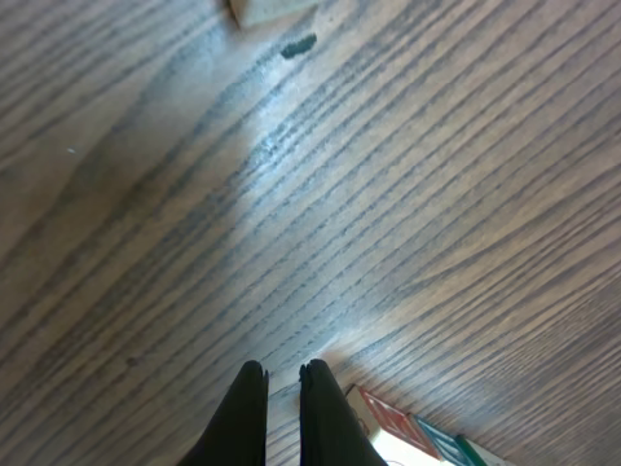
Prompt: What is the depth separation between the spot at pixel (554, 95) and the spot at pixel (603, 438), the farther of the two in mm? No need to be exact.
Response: 49 mm, approximately.

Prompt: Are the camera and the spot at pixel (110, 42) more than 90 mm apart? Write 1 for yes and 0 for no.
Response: 1

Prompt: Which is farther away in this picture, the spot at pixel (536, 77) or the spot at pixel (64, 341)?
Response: It would be the spot at pixel (536, 77).

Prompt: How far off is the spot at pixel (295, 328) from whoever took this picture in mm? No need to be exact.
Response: Roughly 165 mm.

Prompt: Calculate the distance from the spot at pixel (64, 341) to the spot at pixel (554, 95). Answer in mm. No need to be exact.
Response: About 208 mm, straight-line.

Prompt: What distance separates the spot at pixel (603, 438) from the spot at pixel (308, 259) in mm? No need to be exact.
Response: They're about 183 mm apart.

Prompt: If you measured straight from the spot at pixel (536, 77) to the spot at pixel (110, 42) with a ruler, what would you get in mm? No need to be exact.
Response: The distance is about 155 mm.

